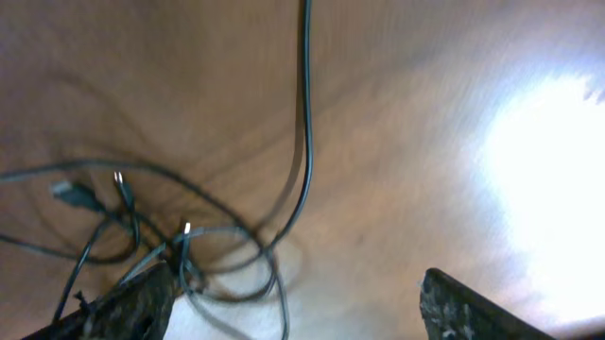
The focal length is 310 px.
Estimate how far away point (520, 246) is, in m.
0.265
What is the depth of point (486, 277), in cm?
28.2
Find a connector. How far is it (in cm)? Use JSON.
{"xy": [68, 192], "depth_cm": 31.1}
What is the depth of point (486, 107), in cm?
22.6
